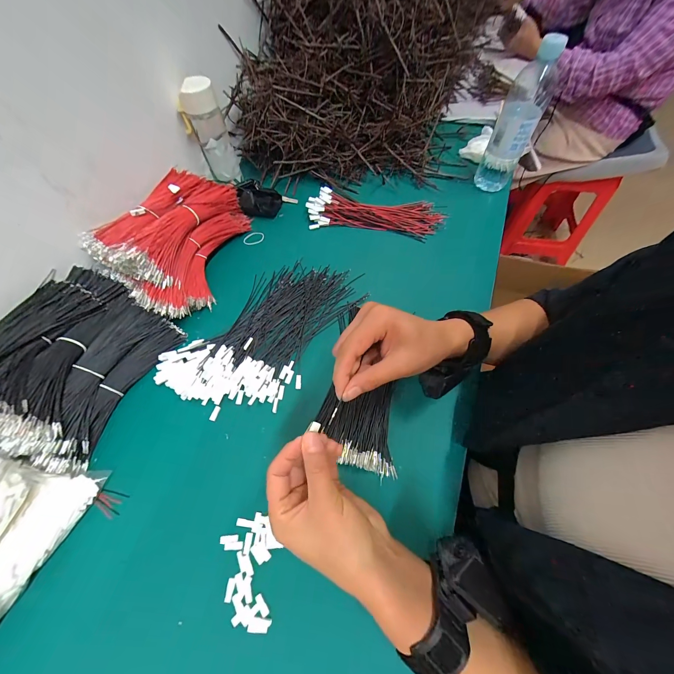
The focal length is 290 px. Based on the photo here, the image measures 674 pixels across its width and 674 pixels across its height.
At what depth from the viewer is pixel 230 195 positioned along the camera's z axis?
1.726 ft

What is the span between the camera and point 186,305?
45.7 centimetres

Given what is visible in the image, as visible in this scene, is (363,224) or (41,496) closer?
(41,496)

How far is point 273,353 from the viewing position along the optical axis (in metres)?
0.42

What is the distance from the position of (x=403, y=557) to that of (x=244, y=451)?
0.775 ft

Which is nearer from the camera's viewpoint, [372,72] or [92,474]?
[92,474]

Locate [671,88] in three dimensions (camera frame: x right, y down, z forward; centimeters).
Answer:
(103.2, -76.5, 88.9)

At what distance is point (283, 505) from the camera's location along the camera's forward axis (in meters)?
0.23

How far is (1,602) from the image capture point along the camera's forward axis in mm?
295

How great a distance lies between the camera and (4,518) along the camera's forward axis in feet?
0.93

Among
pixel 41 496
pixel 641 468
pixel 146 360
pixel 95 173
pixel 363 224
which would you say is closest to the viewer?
pixel 641 468

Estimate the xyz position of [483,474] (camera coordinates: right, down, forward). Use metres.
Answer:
(0.195, 0.183, 0.385)

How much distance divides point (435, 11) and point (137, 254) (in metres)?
0.77

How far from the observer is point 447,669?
8.02 inches

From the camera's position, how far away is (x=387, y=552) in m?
0.22

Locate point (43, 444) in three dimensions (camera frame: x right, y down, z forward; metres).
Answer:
(-0.347, 0.127, 0.342)

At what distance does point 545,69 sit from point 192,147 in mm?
609

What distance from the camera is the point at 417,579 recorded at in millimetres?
224

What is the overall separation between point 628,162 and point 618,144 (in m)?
0.11

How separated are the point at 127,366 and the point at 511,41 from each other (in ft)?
4.38

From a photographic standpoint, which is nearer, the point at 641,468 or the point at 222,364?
the point at 641,468

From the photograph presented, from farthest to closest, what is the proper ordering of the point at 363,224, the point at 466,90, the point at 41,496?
the point at 466,90
the point at 363,224
the point at 41,496

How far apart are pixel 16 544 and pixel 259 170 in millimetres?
674
